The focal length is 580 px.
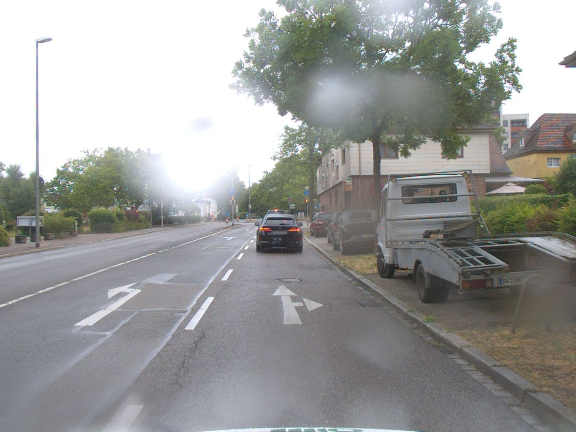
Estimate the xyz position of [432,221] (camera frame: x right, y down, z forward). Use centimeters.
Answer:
(307, 10, 1238)

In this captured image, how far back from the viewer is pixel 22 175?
7436cm

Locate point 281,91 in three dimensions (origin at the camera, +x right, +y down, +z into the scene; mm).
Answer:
(-202, -3568, 17525)

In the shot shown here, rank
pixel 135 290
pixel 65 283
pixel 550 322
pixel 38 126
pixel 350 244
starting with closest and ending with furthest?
pixel 550 322, pixel 135 290, pixel 65 283, pixel 350 244, pixel 38 126

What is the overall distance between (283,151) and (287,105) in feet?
75.8

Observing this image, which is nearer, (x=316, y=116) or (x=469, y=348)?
(x=469, y=348)

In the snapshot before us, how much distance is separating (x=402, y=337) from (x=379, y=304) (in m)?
2.85

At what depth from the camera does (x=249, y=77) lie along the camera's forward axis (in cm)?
1640

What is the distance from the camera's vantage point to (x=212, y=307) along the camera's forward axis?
9367mm

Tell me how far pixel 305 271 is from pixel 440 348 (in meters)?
8.88

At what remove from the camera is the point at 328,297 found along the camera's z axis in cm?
1073

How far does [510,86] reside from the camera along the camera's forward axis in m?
15.7

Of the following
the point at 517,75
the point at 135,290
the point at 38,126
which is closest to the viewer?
the point at 135,290

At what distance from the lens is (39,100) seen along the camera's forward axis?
2989 cm

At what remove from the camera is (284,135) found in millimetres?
40325

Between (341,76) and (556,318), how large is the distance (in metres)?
9.04

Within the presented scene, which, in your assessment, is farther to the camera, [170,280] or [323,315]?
[170,280]

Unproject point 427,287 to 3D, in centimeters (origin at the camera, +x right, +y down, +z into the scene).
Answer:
(232, 114, 970)

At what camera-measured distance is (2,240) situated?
30.4 meters

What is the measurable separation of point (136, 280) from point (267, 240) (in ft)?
32.7

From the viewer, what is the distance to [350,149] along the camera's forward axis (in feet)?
132

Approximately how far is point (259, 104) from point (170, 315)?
34.6 ft

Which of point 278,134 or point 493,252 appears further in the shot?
point 278,134
